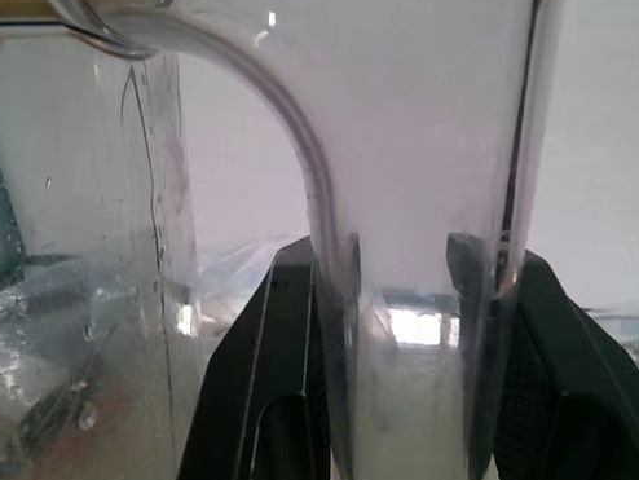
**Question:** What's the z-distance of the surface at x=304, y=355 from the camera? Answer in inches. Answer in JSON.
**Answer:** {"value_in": 2.5}

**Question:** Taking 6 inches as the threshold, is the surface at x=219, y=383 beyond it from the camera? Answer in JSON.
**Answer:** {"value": false}

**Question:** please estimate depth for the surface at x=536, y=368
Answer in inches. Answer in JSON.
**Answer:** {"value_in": 2.4}

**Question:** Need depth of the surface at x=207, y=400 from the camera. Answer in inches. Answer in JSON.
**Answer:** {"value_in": 2.5}

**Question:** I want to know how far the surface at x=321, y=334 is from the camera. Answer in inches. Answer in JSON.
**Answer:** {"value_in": 2.8}

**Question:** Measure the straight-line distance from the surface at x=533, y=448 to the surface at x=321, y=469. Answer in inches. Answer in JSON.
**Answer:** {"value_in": 1.1}

